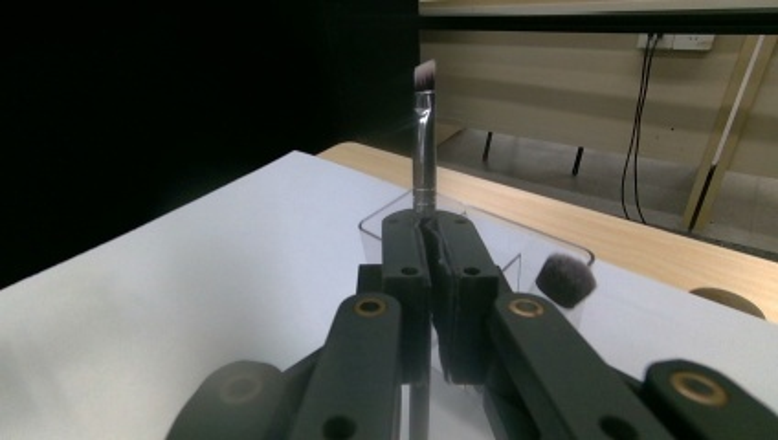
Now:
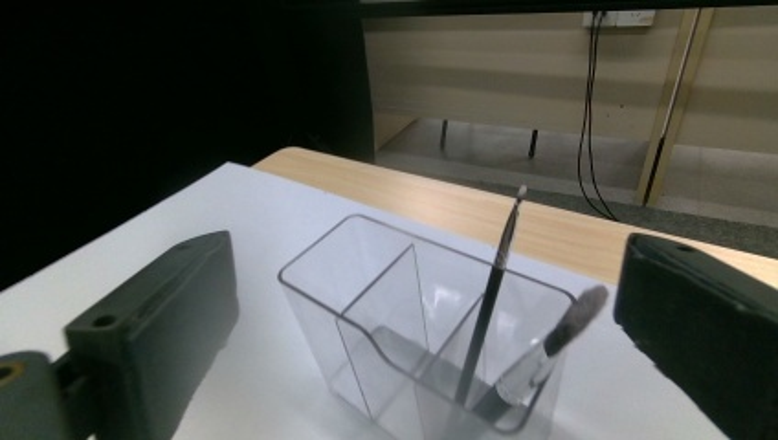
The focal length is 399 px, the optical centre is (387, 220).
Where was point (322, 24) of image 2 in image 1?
[381, 34]
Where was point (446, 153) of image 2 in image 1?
[489, 164]
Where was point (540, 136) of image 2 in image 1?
[585, 154]
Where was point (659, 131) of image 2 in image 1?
[711, 157]
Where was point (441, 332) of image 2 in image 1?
hidden
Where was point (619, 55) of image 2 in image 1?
[673, 78]
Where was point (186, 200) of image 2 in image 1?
[259, 179]
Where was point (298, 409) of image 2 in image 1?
hidden
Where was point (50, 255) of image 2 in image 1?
[131, 223]
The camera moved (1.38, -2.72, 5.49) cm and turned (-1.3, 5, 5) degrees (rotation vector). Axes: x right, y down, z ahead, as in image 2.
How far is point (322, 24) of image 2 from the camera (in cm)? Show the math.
In image 1: (381, 34)
Lens distortion: small
With the camera's turn undone = (381, 34) rotated by (1.3, -5, -5) degrees = (329, 24)
Disparity in x = 329 − 322 = 7 px, too small to triangulate
Depth ≈ 110.7 cm
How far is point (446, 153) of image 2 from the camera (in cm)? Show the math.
In image 1: (489, 164)
Lens distortion: small
With the camera's turn undone = (489, 164) rotated by (1.3, -5, -5) degrees = (447, 149)
Disparity in y = 149 − 153 = -4 px, too small to triangulate
Depth ≈ 191.1 cm
